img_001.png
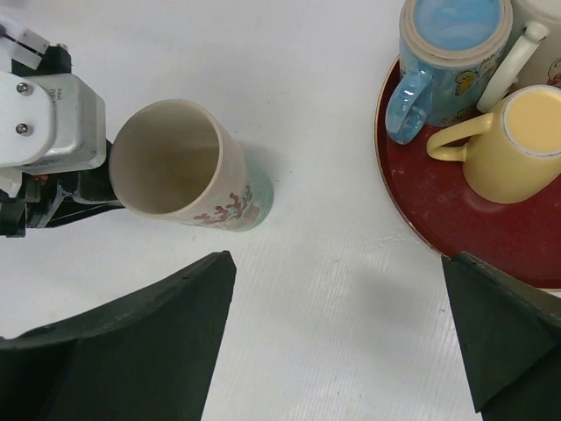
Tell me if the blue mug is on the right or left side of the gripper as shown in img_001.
right

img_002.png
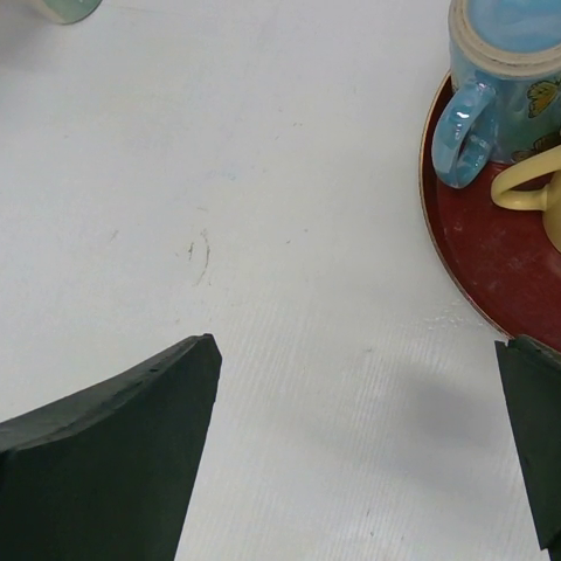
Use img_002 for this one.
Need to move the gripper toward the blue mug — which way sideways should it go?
right

